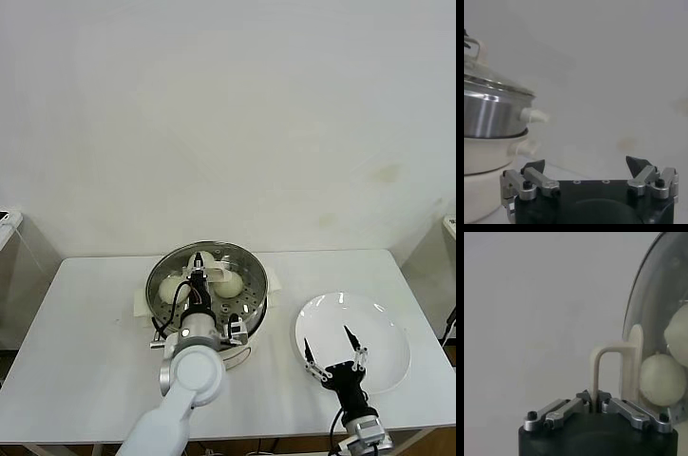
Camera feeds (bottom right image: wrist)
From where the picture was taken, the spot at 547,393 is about 53.4 centimeters away.
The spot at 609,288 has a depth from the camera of 49.7 centimeters.
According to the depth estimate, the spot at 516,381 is 52.9 centimeters from the camera.
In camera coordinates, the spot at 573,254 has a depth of 48.2 centimeters.
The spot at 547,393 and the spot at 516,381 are 8.7 centimeters apart.
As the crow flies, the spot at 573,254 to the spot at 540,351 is 25.0 centimeters.
